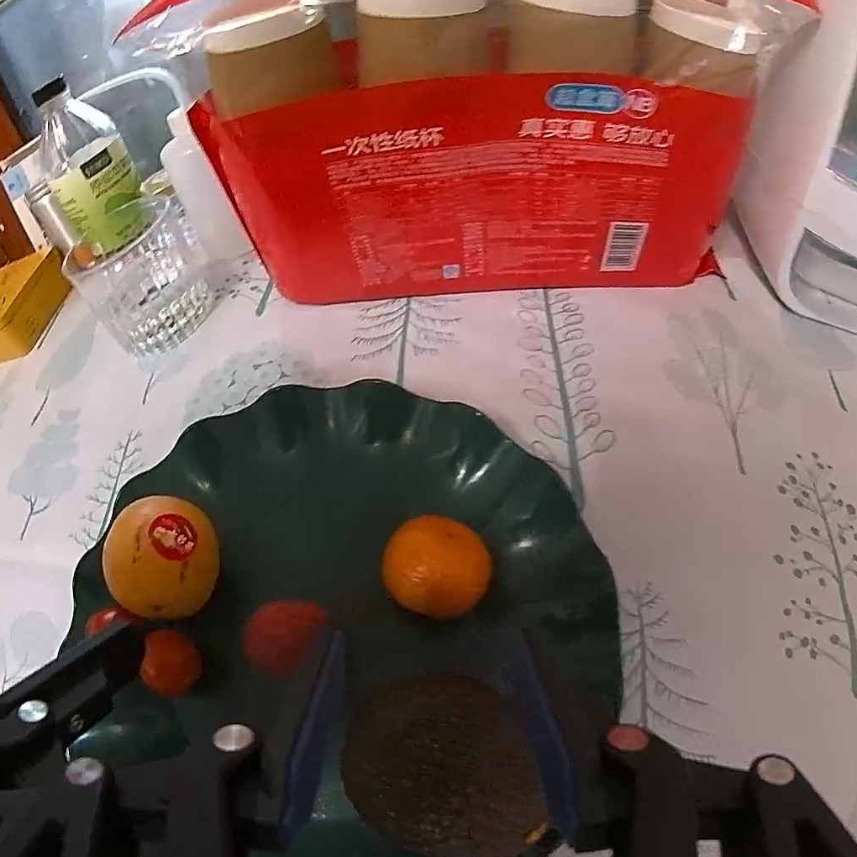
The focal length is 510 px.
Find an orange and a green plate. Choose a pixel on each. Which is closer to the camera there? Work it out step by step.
Orange: pixel (437, 563), depth ≈ 18.0 cm
Green plate: pixel (307, 479), depth ≈ 23.1 cm
Depths: 18.0 < 23.1
Closer to the camera: orange
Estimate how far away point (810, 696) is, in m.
0.170
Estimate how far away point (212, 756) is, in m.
0.071
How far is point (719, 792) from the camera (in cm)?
6.6
